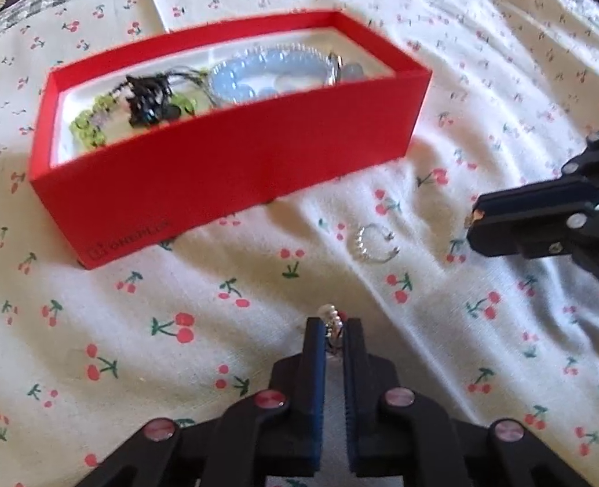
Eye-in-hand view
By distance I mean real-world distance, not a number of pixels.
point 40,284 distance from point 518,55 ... 16.8 in
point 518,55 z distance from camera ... 11.0 in
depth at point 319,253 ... 5.8 in
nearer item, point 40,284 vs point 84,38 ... point 40,284
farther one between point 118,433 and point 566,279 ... point 566,279
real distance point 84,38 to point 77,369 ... 10.8 in
